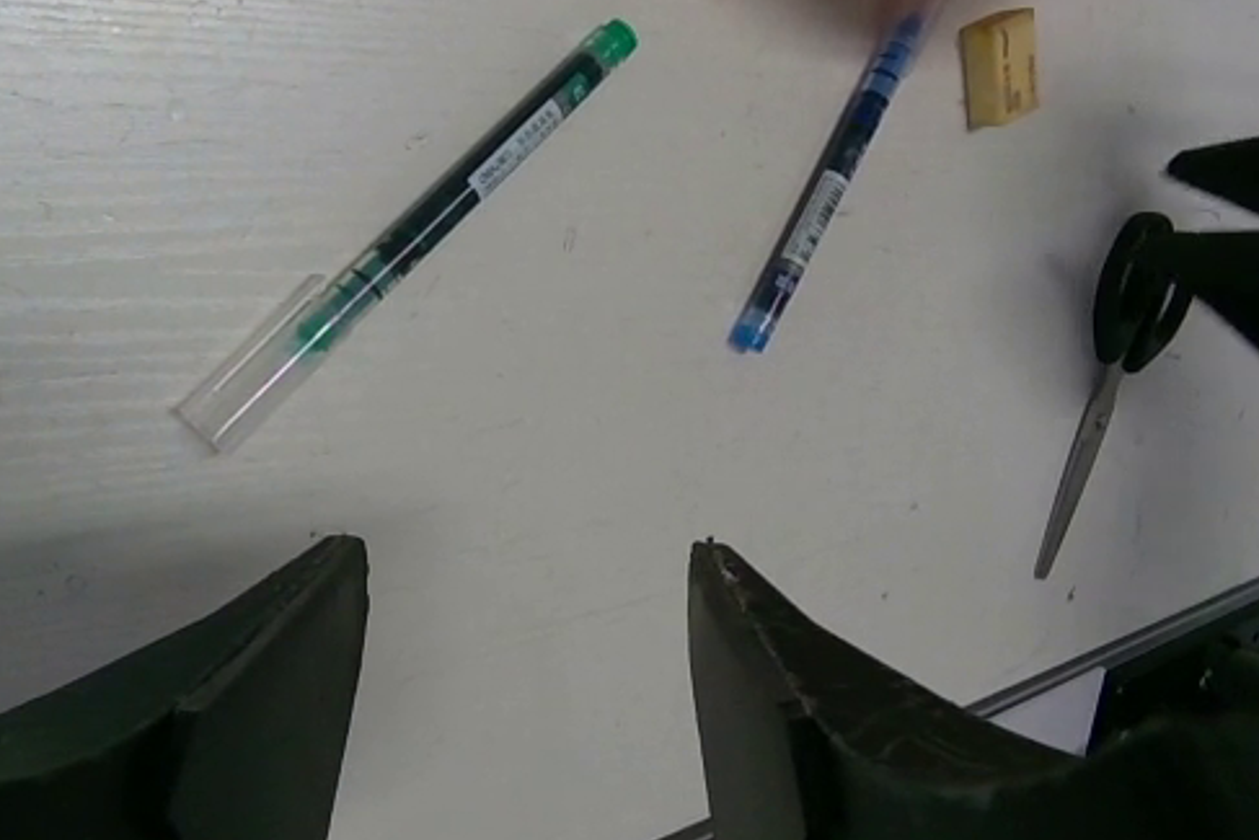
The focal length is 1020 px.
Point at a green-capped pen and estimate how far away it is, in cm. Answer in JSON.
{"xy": [425, 236], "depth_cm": 23.3}
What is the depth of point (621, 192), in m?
0.268
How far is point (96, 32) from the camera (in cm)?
19.2
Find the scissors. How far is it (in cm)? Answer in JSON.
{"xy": [1084, 440], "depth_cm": 42.9}
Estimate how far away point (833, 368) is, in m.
0.331
